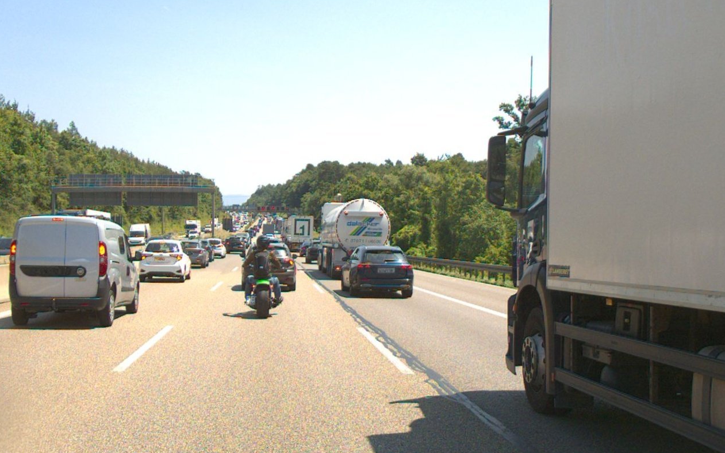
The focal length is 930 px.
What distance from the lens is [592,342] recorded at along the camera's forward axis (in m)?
7.41

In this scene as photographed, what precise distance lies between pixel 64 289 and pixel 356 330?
201 inches

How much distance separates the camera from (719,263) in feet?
17.1

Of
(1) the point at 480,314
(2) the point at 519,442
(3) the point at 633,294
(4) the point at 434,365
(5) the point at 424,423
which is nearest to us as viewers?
(3) the point at 633,294

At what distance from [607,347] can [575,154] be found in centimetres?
148

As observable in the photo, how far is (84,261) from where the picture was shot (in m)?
15.4

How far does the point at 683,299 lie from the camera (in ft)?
18.3

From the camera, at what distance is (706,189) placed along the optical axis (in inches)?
212

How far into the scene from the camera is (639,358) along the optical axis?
267 inches

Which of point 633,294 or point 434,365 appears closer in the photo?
point 633,294

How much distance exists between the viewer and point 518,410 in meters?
8.74

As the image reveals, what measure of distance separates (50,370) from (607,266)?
683 centimetres

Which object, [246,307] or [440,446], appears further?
[246,307]

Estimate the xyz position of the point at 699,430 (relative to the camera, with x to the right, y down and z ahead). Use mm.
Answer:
(1958, 1135, 5531)

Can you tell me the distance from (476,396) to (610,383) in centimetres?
225

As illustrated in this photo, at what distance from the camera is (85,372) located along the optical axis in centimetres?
1057

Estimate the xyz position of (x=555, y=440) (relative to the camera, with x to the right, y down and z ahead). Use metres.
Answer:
(1.51, 1.61, 7.38)

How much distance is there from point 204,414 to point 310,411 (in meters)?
0.97

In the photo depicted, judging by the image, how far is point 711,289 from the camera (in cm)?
517

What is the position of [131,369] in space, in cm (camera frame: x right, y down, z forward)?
(-278, 165, 1103)

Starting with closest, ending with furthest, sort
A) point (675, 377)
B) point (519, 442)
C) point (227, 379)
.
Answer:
1. point (675, 377)
2. point (519, 442)
3. point (227, 379)

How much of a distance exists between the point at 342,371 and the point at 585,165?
4.74 meters
